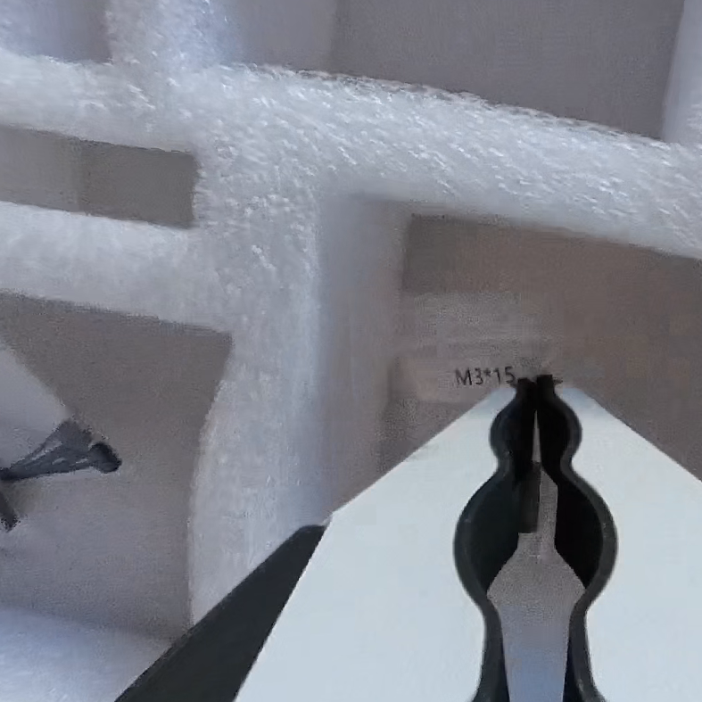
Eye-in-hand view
Find out if the foam at 616,151 is farther than 2.9 inches from the camera
A) Yes
B) No
A
how far is the foam at 616,151 from the point at 441,298 in real life
A) 1 inch
B) 3 inches
B
Depth reading at the point at 243,298?
A) 5 inches
B) 2 inches
C) 3 inches
A
Which of the point at 409,482 and the point at 513,271 is at the greater distance from the camera?
A) the point at 513,271
B) the point at 409,482
A
What distance separates the point at 441,298 from the camera?
A) 7 inches
B) 3 inches
A
